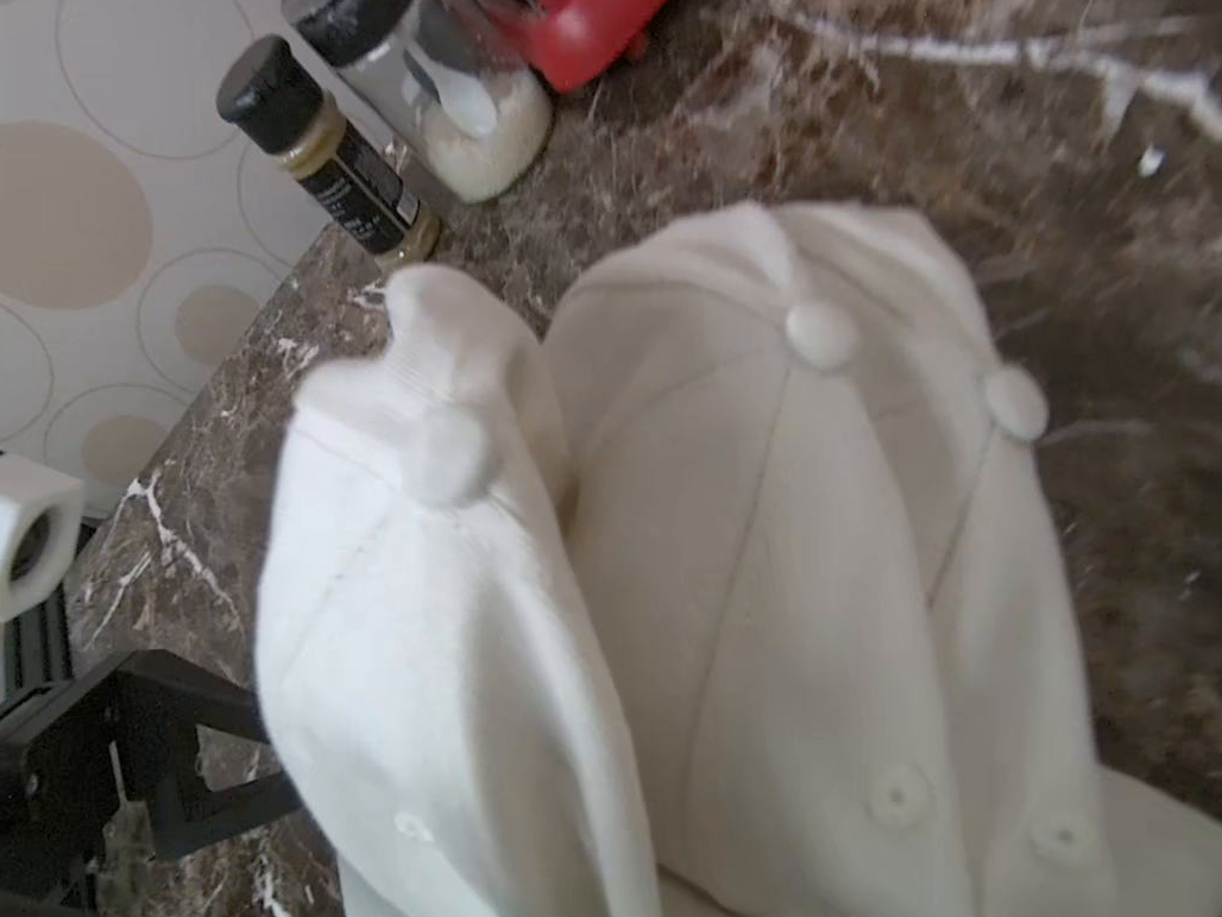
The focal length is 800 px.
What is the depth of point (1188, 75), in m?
0.222
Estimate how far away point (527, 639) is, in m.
0.112
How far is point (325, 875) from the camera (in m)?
0.308
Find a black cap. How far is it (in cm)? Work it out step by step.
Pixel: (269, 96)
Endpoints: (242, 131), (297, 62)
Apparent span = sqrt((297 - 242)^2 + (131 - 62)^2) = 88 px
Physical span ≈ 3.6 cm
Distance from the camera = focal length * physical span / apparent span = 800 * 3.6 / 88 = 32.7 cm
